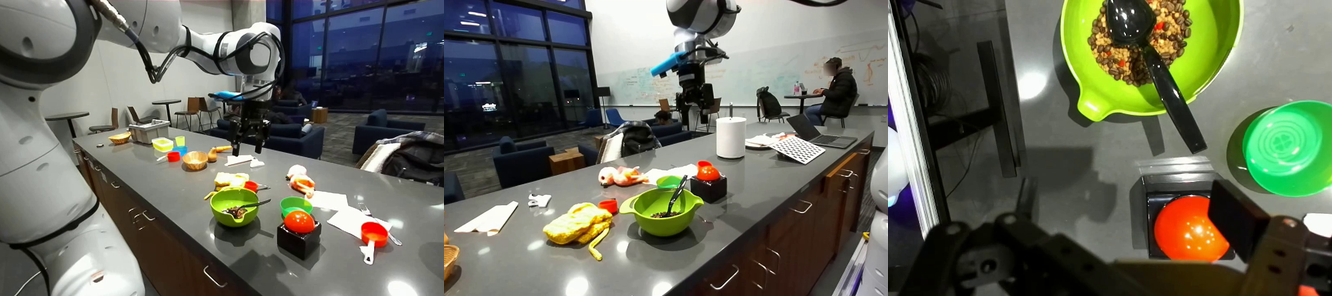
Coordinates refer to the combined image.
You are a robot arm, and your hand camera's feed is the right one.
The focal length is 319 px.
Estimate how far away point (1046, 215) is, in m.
0.51
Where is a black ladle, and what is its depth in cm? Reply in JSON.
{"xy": [1171, 98], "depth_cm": 34.6}
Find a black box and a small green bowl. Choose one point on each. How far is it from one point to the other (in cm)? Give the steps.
Black box: pixel (1151, 208), depth ≈ 39.8 cm
Small green bowl: pixel (1288, 148), depth ≈ 42.3 cm
Offset across the image ≈ 20.2 cm
Depth offset = 42.3 − 39.8 = 2.5 cm
Distance = √(offset across the image² + depth offset²) = √(20.2² + 2.5²) = 20.4 cm
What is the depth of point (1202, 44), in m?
0.39
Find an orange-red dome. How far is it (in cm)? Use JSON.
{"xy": [1190, 228], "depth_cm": 36.5}
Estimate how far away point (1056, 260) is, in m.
0.09
